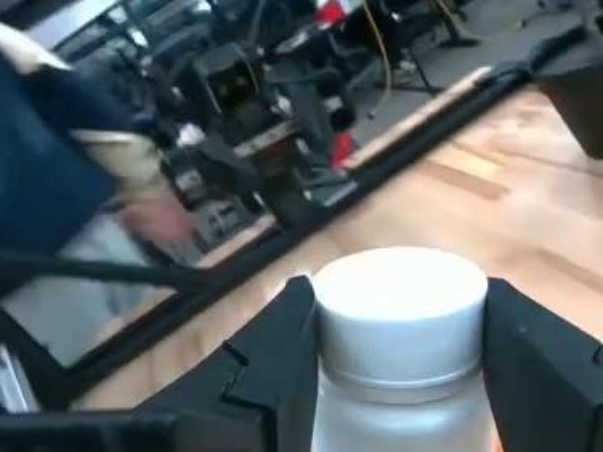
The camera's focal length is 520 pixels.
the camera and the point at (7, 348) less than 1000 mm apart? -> yep
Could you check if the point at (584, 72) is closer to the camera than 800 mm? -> yep
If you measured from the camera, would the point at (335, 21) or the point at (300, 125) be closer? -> the point at (300, 125)
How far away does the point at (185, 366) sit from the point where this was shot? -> about 583 mm
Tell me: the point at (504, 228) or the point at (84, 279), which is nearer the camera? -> the point at (504, 228)
